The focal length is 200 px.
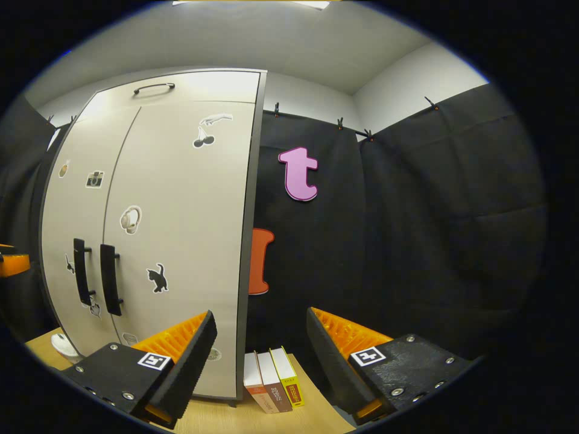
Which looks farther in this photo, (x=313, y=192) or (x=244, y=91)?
(x=313, y=192)

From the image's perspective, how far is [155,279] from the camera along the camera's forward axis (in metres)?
0.235

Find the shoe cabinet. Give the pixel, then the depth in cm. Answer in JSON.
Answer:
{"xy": [184, 241], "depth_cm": 25.7}

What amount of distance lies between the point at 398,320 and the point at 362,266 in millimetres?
336

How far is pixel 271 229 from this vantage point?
0.719m

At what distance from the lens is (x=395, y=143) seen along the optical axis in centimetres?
76.2

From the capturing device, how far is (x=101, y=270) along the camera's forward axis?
0.175 m

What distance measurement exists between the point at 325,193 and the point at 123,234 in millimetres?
725

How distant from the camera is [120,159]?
227mm

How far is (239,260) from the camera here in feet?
0.917

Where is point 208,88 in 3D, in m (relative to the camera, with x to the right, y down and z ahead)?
(-0.156, -0.314, 0.296)

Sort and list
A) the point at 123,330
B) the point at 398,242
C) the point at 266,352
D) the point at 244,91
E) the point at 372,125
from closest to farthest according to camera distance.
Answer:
the point at 123,330, the point at 244,91, the point at 266,352, the point at 398,242, the point at 372,125

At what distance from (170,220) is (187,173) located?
9.0 centimetres

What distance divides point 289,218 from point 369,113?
1332 millimetres

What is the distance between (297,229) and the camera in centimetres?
74.4

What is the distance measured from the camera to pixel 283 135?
2.611 ft

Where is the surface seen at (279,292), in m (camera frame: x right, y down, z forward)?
(-0.030, 0.331, 0.692)

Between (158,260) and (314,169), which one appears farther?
(314,169)

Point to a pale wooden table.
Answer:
(316,416)
